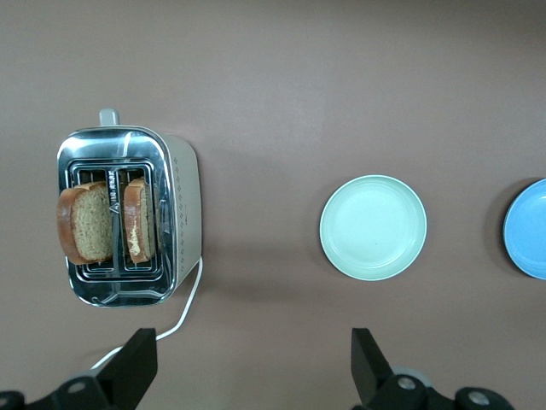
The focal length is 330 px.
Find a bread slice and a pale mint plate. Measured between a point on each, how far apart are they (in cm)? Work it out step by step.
Bread slice: at (84, 222), depth ≈ 42.0 cm
Pale mint plate: at (374, 217), depth ≈ 62.5 cm
Gap in the image plane ≈ 43.1 cm
Depth gap = 62.5 - 42.0 = 20.5 cm
Straight-line distance = √(gap in the image plane² + depth gap²) = √(43.1² + 20.5²) = 47.7 cm
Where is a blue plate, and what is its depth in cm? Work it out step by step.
Pixel: (525, 217)
Edges: (524, 190), (524, 272)
Apparent span = 272 - 190 = 82 px
True span ≈ 15.6 cm
Distance from the camera = focal length × true span / apparent span = 330 × 15.6 / 82 = 62.8 cm
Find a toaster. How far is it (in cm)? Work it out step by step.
Pixel: (113, 153)
Edges: (125, 125), (137, 305)
Apparent span = √((137 - 125)² + (305 - 125)²) = 180 px
True span ≈ 24.6 cm
Distance from the camera = focal length × true span / apparent span = 330 × 24.6 / 180 = 45.1 cm
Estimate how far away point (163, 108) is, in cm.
60.2
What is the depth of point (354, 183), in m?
0.613
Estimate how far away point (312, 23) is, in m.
0.583
